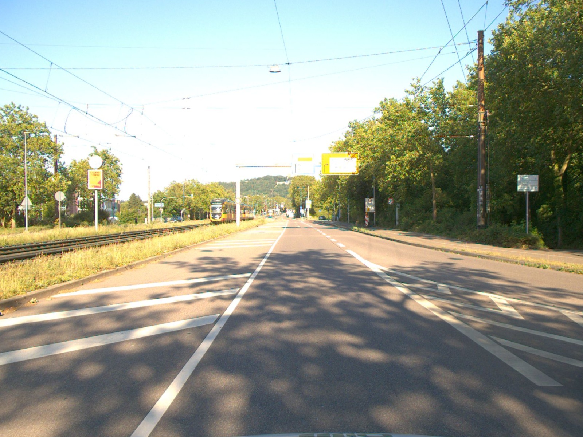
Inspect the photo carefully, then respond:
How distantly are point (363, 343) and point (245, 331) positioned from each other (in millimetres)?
1634

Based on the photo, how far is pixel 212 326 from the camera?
8287 mm

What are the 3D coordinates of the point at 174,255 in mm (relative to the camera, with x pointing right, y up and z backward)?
(-4240, -1276, -21607)

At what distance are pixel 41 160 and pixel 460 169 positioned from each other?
47.5m

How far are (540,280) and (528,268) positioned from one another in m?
3.47

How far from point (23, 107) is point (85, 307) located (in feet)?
221

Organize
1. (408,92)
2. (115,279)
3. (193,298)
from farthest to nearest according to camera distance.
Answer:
1. (408,92)
2. (115,279)
3. (193,298)

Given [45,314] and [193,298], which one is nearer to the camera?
[45,314]

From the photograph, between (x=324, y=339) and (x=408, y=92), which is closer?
(x=324, y=339)

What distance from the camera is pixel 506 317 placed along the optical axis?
912 cm

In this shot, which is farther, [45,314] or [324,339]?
[45,314]

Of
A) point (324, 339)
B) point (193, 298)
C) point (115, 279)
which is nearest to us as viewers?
point (324, 339)

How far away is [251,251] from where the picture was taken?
24.8m

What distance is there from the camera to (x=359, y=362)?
6210 millimetres

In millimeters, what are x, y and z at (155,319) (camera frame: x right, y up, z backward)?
(-1991, -1421, -8736)

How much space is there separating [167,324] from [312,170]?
4987cm

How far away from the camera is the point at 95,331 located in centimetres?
759

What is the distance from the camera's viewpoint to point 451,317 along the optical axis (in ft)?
29.5

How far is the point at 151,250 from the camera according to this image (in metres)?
20.1

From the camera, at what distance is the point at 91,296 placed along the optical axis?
10996mm

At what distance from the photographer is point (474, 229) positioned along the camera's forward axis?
33.7 m

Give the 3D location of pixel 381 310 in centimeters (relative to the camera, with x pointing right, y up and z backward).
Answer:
(146, -143, -955)

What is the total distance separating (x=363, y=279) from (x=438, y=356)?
7869 millimetres
